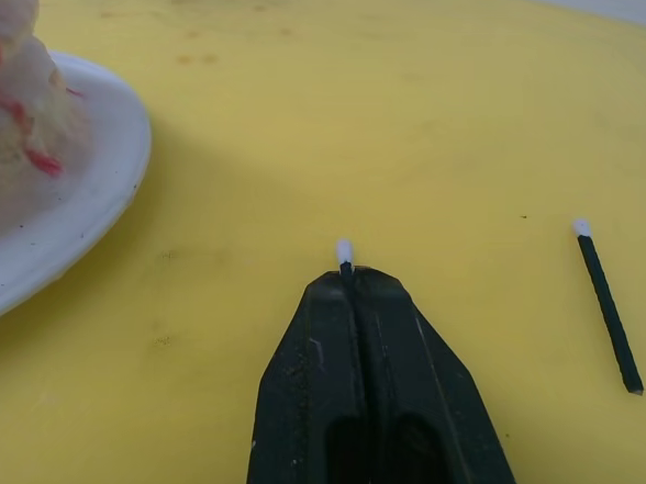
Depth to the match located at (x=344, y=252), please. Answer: 11.2 cm
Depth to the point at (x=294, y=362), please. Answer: 6.9 cm
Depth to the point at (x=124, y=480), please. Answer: 7.4 cm
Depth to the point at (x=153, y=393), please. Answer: 8.5 cm
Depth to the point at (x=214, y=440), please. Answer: 7.9 cm
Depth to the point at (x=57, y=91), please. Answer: 10.2 cm
